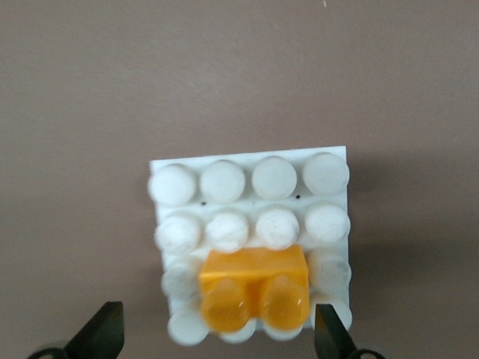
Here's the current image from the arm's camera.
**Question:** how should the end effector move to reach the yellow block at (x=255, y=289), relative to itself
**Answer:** Right 1.9 centimetres / up 0.3 centimetres / forward 2.1 centimetres

